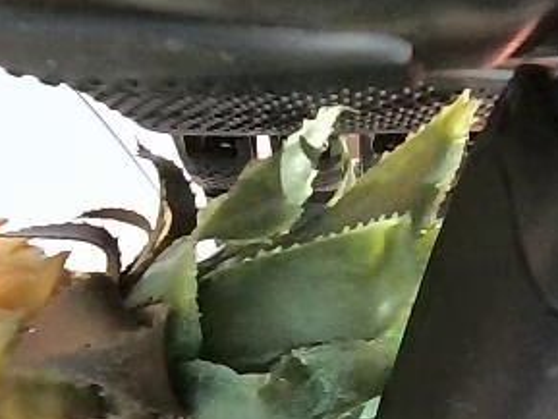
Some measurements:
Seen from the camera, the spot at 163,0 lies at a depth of 0.055m.
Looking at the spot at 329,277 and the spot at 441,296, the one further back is the spot at 329,277.
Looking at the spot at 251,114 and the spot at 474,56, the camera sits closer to the spot at 474,56.
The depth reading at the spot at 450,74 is 0.067m.
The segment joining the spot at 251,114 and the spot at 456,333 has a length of 0.041m.
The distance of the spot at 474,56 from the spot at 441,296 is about 0.025m.
